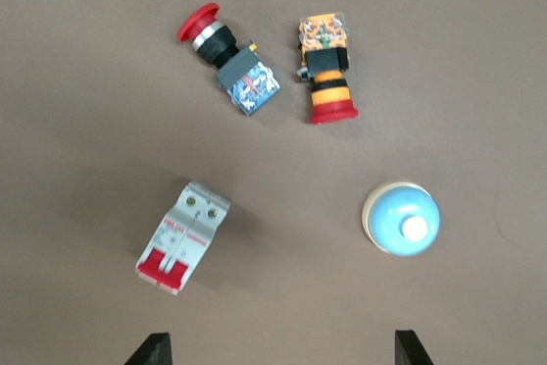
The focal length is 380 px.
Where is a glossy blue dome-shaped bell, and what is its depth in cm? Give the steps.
Position in the image: (400, 212)
Edges: (363, 218), (439, 218)
Span in the image = 439 − 363 = 76 px
Physical span ≈ 6.3 cm
Depth = focal length × physical span / span in the image = 380 × 6.3 / 76 = 31.5 cm
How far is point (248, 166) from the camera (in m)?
0.315
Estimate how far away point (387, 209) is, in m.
0.308
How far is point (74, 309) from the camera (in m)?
0.325
